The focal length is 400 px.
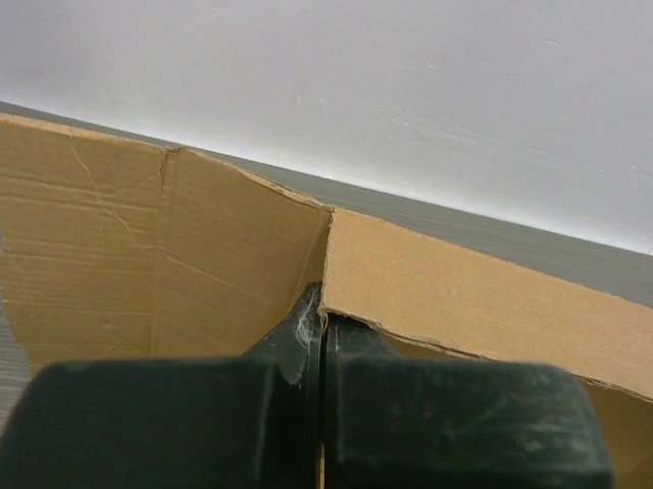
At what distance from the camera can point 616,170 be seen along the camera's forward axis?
0.544m

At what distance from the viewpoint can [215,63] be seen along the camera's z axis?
17.12 inches

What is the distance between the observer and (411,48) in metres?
0.431

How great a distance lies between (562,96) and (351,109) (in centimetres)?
25.4

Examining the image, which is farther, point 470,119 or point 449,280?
point 470,119

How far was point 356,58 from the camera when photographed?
0.436m

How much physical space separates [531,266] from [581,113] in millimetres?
198

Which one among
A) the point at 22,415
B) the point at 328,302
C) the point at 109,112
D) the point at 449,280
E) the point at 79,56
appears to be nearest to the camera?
the point at 22,415

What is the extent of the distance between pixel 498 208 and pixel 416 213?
0.507 ft

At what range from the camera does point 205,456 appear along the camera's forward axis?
0.098 ft

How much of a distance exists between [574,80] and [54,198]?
529 millimetres

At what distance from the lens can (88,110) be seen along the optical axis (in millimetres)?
463

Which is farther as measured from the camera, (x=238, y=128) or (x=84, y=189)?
(x=238, y=128)

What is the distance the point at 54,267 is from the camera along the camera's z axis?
0.567 feet

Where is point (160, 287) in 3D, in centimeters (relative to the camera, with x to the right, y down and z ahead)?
(-7.6, 1.9, 18.2)

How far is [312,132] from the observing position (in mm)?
491

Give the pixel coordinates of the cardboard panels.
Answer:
[459,295]

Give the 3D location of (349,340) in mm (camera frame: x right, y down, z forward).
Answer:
(5, 22, 94)
